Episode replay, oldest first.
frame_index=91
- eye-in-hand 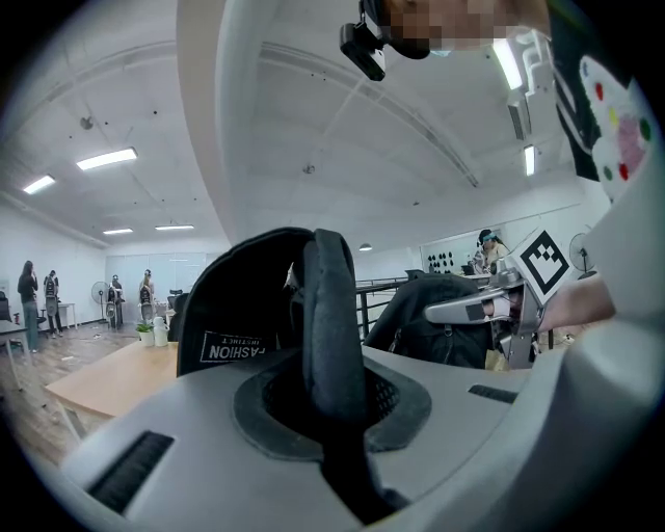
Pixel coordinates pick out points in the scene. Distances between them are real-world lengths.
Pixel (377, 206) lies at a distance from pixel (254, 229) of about 4.91 meters.
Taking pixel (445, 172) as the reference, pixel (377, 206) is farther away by 1.86 meters.
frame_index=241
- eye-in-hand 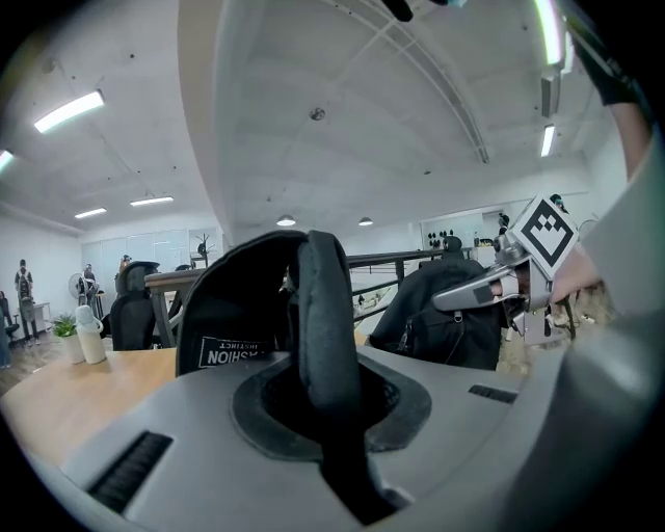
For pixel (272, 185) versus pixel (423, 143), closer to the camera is pixel (423, 143).
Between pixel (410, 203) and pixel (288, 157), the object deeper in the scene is pixel (410, 203).
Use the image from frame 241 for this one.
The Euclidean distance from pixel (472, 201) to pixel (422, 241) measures 2.95 meters.
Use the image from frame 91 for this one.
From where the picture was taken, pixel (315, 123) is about 2.17 meters away.
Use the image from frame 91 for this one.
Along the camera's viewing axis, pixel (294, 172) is 3.42 meters out.
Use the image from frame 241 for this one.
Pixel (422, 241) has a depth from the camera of 7.02 meters.
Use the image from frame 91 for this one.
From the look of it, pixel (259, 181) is 3.47 meters from the camera.
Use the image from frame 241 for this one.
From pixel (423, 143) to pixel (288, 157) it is 3.46 meters.
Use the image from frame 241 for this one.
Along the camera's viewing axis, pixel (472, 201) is 4.52 meters out.
